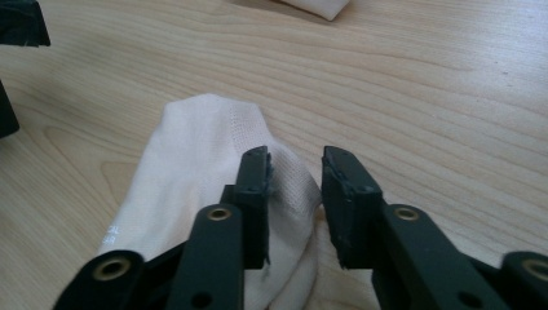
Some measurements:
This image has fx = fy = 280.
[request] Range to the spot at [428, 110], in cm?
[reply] roughly 13.0 centimetres
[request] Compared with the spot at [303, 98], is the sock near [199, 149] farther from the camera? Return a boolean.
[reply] false
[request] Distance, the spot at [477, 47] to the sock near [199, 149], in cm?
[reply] roughly 14.7 centimetres
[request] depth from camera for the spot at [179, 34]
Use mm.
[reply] roughly 199 millimetres
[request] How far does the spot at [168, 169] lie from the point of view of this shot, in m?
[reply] roughly 0.105 metres
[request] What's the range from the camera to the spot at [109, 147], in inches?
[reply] roughly 6.1 inches
